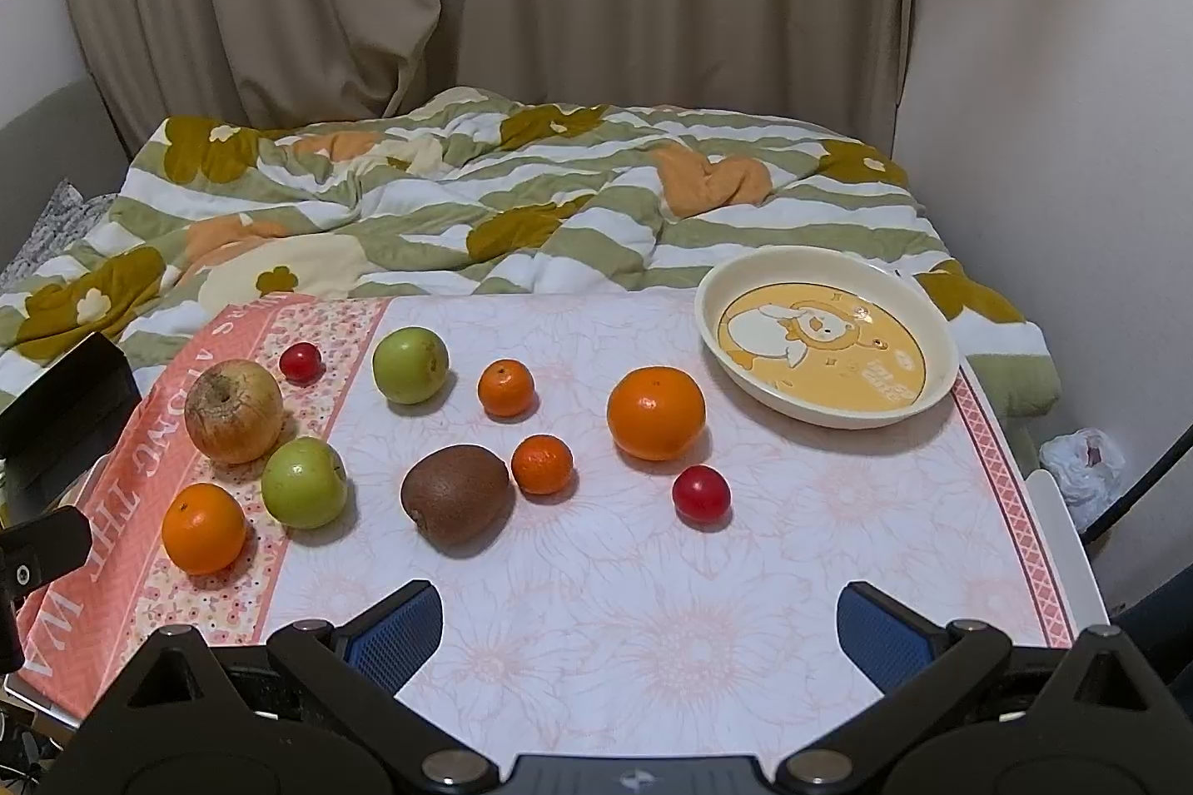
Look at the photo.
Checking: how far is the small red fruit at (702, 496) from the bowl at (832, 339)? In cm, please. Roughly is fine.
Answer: About 20 centimetres apart.
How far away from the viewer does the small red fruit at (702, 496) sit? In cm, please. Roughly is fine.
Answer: Looks like 34 centimetres.
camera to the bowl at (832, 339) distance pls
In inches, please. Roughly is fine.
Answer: The camera is 18 inches from the bowl at (832, 339).
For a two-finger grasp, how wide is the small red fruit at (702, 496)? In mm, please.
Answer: About 34 millimetres across.
